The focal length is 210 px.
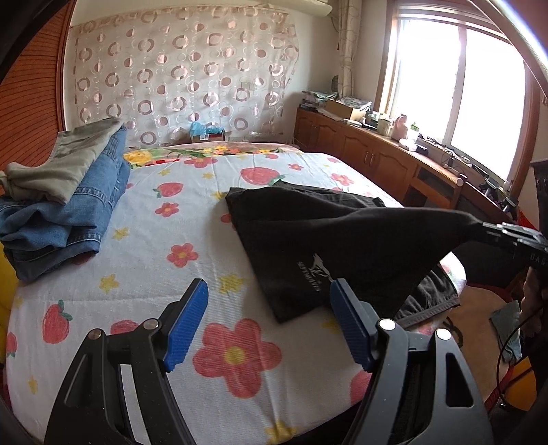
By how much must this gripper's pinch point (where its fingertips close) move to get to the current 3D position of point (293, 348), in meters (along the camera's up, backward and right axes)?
(-0.062, -0.024, 0.021)

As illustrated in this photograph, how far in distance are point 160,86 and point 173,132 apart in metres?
0.486

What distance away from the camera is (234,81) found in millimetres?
1619

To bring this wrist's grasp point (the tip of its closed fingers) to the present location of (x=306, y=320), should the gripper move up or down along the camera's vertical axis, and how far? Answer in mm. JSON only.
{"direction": "down", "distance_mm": 46}

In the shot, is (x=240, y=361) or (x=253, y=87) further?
(x=253, y=87)

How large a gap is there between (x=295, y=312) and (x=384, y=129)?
1800mm

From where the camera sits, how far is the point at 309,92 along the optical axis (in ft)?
5.913

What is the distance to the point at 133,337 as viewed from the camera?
0.061m

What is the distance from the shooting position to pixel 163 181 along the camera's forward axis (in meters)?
0.331

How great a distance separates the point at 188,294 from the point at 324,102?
2.134 meters

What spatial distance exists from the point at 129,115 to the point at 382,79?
2.327 m

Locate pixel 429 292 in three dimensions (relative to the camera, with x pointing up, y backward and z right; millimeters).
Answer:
(-80, -209, 210)

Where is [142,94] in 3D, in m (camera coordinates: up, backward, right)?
(1.223, -1.349, -1.131)

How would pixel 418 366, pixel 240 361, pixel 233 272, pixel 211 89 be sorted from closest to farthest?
pixel 418 366, pixel 240 361, pixel 233 272, pixel 211 89

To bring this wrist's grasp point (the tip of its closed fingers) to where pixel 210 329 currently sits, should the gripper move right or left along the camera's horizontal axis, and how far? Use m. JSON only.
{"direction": "left", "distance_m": 0.049}

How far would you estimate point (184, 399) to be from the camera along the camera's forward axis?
0.108 m

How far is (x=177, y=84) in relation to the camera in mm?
1438

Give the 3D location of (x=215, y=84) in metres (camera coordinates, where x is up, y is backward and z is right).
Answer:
(1.367, -1.583, -0.494)

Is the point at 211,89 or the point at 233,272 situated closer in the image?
the point at 233,272

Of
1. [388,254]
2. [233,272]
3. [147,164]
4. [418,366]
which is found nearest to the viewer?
[418,366]

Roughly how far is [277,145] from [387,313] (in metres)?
1.461

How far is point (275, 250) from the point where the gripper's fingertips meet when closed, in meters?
0.102

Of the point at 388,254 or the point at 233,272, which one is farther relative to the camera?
the point at 233,272

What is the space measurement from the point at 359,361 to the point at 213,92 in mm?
2141

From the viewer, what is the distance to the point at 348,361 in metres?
0.146

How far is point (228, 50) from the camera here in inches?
54.80

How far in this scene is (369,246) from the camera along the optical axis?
0.191m
